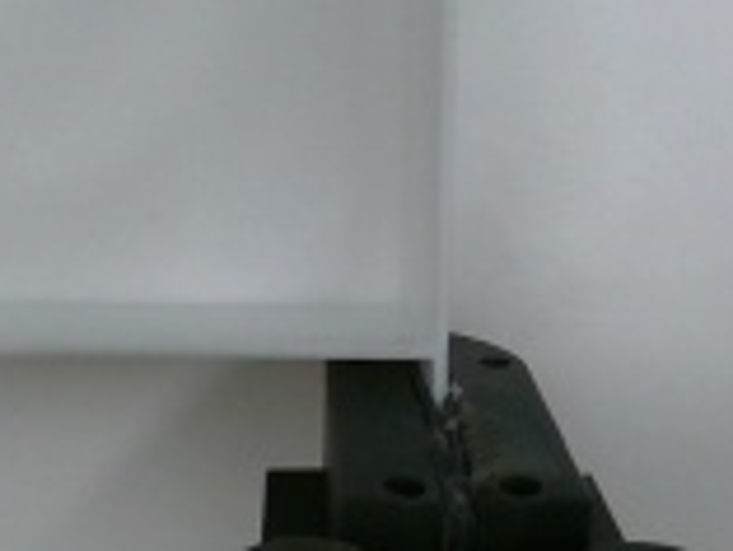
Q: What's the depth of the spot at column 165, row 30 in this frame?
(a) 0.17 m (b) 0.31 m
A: (a) 0.17 m
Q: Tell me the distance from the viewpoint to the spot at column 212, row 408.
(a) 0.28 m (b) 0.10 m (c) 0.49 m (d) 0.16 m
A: (d) 0.16 m
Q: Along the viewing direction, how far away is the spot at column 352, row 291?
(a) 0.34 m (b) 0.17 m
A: (b) 0.17 m
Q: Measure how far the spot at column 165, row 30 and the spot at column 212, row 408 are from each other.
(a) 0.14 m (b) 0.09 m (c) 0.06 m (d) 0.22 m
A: (c) 0.06 m
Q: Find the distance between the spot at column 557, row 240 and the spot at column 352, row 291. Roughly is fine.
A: 0.03 m
